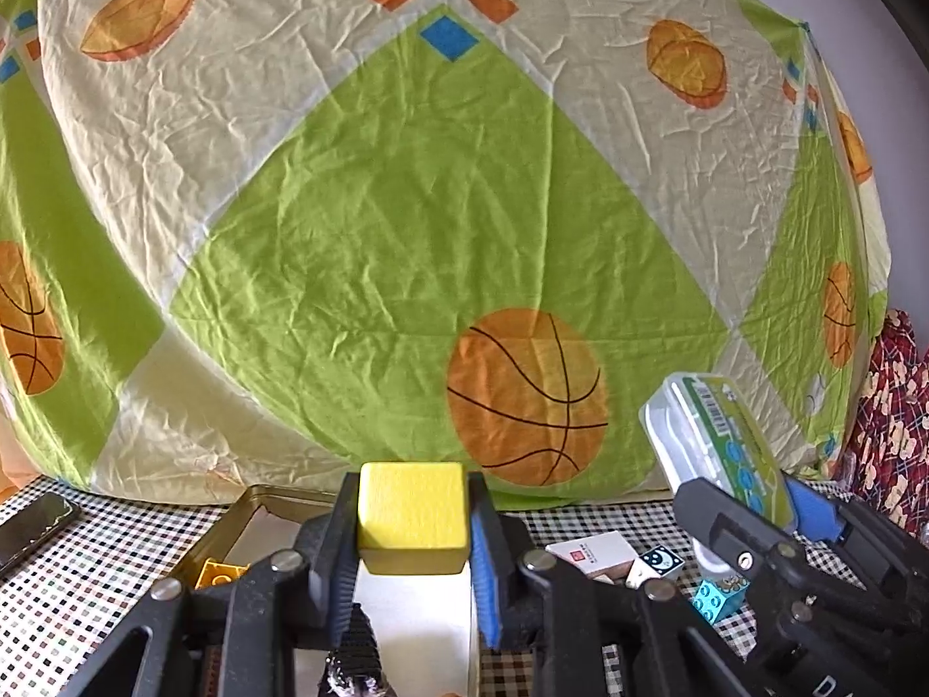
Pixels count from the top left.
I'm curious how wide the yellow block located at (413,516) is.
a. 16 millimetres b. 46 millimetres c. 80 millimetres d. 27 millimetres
d
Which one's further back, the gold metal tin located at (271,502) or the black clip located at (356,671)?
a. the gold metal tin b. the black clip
a
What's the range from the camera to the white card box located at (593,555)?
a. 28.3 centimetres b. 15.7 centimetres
a
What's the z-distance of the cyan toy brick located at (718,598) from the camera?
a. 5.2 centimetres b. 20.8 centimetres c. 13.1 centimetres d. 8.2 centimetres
b
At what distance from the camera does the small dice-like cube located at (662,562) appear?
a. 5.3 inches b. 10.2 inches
b
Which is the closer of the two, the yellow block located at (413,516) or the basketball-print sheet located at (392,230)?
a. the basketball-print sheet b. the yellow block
b
